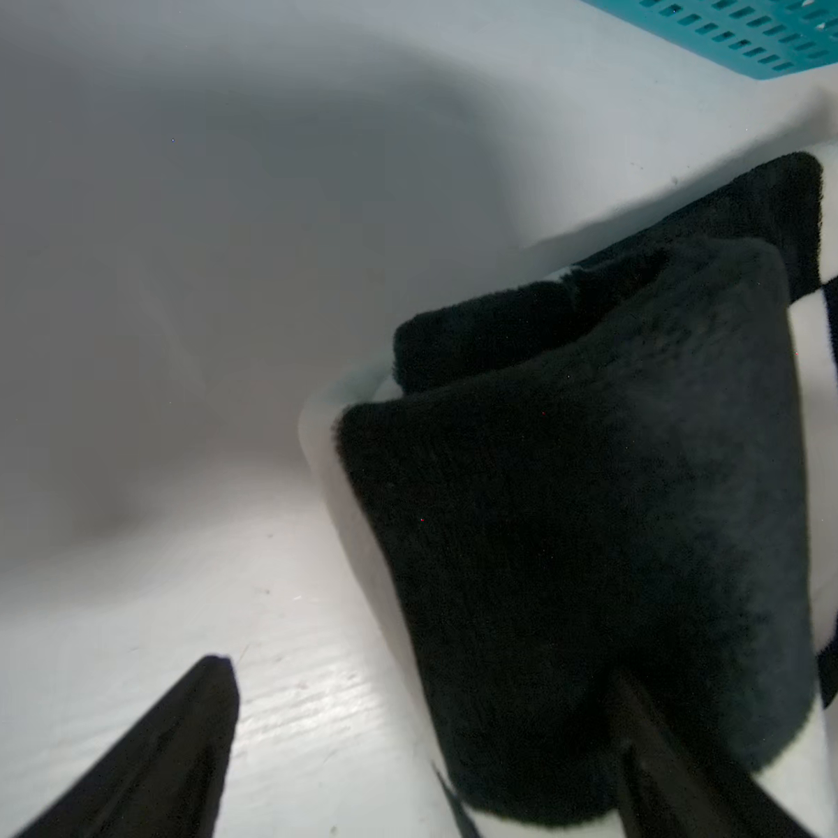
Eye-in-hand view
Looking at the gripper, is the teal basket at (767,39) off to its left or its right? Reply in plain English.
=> Compared with the jaws, the teal basket is off to the right.
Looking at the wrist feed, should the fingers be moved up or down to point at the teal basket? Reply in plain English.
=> In the gripper's camera frame, the direction toward the teal basket is up.
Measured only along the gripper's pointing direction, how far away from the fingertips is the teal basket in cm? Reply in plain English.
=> Measured along the approach axis, the fingertips are short of the teal basket by 16.7 centimeters.
